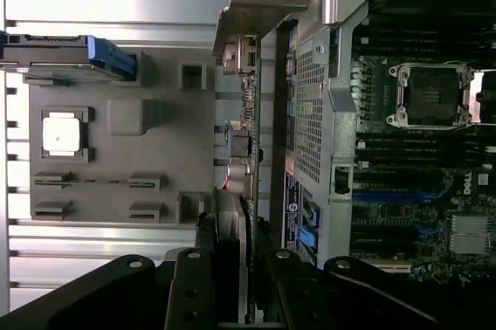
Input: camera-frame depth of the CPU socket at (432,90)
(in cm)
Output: 38.9 cm.
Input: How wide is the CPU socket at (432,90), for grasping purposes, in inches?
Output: 3.2 in.
